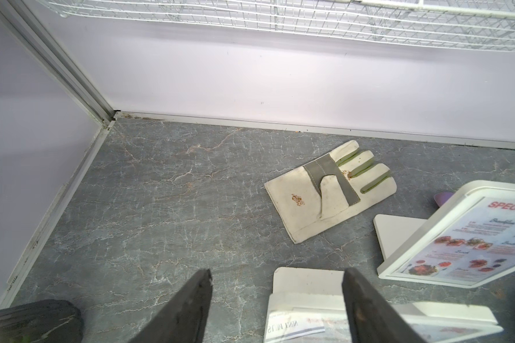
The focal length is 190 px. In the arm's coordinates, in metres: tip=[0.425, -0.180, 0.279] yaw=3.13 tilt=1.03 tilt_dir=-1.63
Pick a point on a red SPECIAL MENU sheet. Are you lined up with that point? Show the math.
Red SPECIAL MENU sheet: pixel (498, 235)
Going straight down, the gripper lands at: (261, 294)
Gap right in the picture ≈ 0.279 m
Gap up in the picture ≈ 0.051 m
Picture right, in the arm's axes = (cos(yaw), sin(yaw)) = (cos(3.13), sin(3.13)) = (-1.000, 0.012)
Picture up, in the arm's axes = (-sin(yaw), cos(yaw)) = (-0.012, -1.000)
Move = gap right × picture right + gap up × picture up = 0.279 × (-1.000, 0.012) + 0.051 × (-0.012, -1.000) = (-0.280, -0.048) m
New position = tip + move = (0.425, -0.180) + (-0.280, -0.048) = (0.145, -0.228) m
Distance to move = √((-0.280)² + (-0.048)²) = 0.284 m
Lined up (within 0.02 m)? 0.284 ≥ 0.02, so no
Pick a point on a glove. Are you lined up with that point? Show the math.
Glove: pixel (323, 192)
Going straight down, the gripper lands at: (261, 294)
Gap right in the picture ≈ 0.123 m
Gap up in the picture ≈ 0.167 m
Picture right, in the arm's axes = (cos(yaw), sin(yaw)) = (cos(3.13), sin(3.13)) = (-1.000, 0.012)
Picture up, in the arm's axes = (-sin(yaw), cos(yaw)) = (-0.012, -1.000)
Move = gap right × picture right + gap up × picture up = 0.123 × (-1.000, 0.012) + 0.167 × (-0.012, -1.000) = (-0.125, -0.166) m
New position = tip + move = (0.425, -0.180) + (-0.125, -0.166) = (0.300, -0.346) m
Distance to move = √((-0.125)² + (-0.166)²) = 0.208 m
Lined up (within 0.02 m)? 0.208 ≥ 0.02, so no
